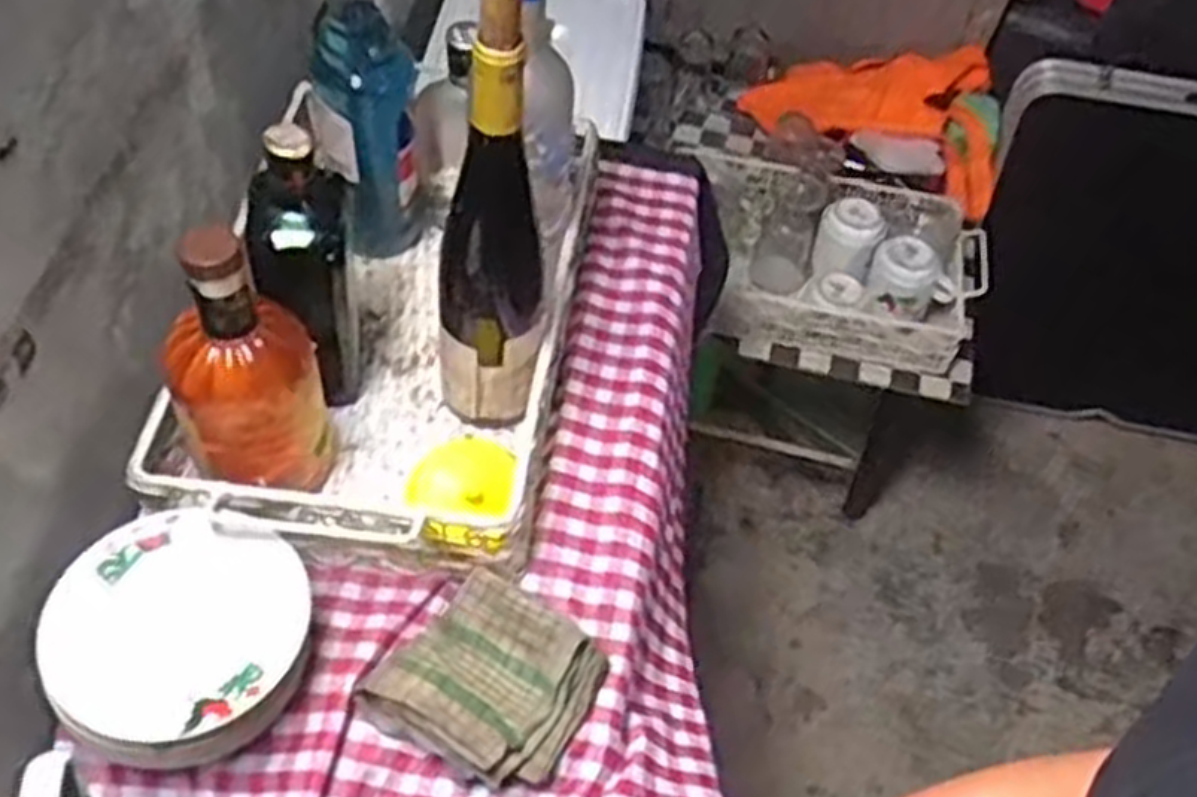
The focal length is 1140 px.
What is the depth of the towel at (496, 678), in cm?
73.2
